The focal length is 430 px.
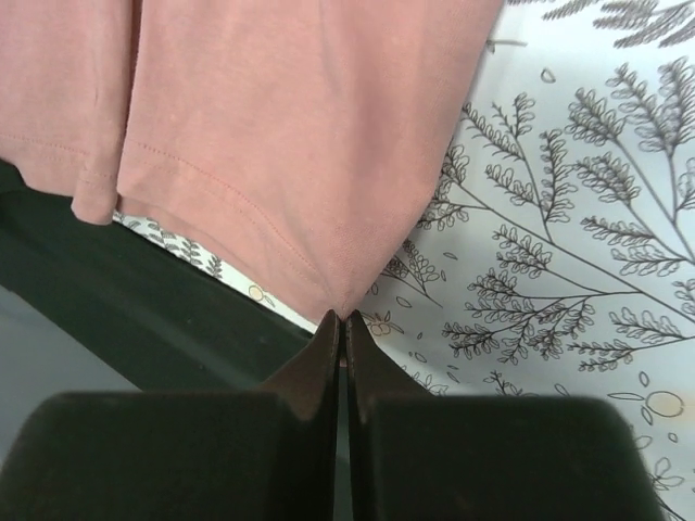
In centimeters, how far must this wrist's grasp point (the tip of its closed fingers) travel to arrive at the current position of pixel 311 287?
2.1

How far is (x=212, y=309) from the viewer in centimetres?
22.2

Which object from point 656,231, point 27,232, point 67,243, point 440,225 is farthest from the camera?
point 27,232

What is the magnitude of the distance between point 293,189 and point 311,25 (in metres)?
0.053

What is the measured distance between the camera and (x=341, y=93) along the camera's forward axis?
0.132 meters

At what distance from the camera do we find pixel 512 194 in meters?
0.128

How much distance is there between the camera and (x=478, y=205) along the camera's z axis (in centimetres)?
13.5

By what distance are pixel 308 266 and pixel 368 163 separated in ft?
0.149

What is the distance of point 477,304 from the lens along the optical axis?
0.480 ft

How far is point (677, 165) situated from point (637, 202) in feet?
0.039

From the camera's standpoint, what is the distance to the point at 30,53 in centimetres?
19.4

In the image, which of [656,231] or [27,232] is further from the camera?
[27,232]

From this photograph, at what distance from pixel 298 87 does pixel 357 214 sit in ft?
0.163

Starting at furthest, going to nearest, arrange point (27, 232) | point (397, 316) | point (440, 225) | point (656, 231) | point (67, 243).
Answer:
point (27, 232)
point (67, 243)
point (397, 316)
point (440, 225)
point (656, 231)

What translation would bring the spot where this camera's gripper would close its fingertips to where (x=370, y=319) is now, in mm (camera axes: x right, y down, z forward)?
(11, 3, 22)

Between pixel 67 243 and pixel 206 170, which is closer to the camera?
pixel 206 170

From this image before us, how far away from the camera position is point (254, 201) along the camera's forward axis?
0.169m

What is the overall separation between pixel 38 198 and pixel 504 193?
292mm

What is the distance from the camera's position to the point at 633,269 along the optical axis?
0.389 ft

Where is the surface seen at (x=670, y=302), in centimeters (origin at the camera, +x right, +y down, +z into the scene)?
(8.9, 1.0, 11.7)

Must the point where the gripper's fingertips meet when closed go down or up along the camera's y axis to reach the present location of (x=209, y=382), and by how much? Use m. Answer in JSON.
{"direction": "down", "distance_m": 0.049}

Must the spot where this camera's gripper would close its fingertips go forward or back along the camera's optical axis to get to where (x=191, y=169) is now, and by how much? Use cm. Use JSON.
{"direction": "forward", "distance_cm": 3.1}

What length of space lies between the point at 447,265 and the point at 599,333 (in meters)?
0.051

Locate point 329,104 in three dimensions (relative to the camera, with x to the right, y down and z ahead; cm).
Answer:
(-0.6, -5.2, 13.8)

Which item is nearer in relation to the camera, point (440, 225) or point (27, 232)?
point (440, 225)

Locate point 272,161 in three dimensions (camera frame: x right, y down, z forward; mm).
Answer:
(-28, -39, 159)

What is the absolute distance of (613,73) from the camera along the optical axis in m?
0.106
